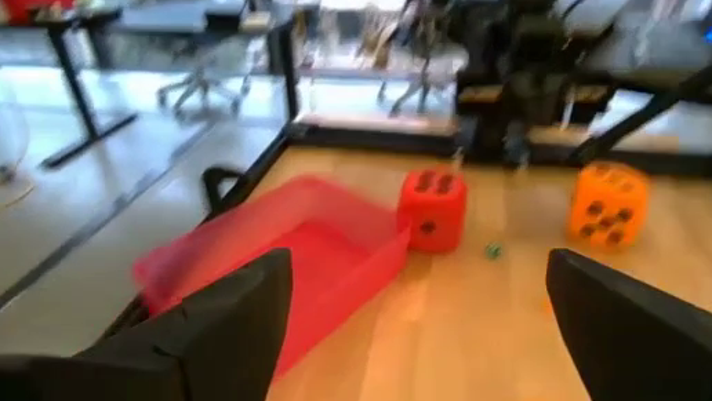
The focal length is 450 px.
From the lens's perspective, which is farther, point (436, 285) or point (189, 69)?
point (189, 69)

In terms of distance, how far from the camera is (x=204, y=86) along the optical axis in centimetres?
311.9

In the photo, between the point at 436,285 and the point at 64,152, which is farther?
the point at 64,152

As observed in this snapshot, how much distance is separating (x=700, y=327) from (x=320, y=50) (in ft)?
10.61

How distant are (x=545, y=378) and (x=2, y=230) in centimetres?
227.9

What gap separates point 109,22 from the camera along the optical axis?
2275 mm

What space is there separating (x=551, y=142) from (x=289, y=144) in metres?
0.52

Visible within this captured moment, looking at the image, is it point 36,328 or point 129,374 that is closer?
point 129,374

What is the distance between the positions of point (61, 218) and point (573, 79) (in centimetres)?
217.4

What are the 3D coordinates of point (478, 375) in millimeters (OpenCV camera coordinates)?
(123, 176, 448)

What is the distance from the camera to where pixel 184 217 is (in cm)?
195.7

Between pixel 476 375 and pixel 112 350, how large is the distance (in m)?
0.44

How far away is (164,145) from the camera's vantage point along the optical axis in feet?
8.26

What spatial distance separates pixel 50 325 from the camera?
151.1 centimetres

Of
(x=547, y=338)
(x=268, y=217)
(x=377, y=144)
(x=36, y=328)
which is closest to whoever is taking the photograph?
(x=547, y=338)

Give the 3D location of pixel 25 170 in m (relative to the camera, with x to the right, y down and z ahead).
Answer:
(-1.695, -0.157, 2.338)

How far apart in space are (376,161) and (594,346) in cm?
78.4

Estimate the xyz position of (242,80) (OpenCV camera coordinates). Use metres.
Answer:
(-0.814, -0.864, 3.219)

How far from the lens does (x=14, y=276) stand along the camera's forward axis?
1.73m

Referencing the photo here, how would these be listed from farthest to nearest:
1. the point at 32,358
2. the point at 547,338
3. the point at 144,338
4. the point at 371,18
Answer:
the point at 371,18
the point at 547,338
the point at 144,338
the point at 32,358

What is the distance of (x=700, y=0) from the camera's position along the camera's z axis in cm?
264.3

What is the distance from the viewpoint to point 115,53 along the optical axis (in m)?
3.37

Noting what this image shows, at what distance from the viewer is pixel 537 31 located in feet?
1.76
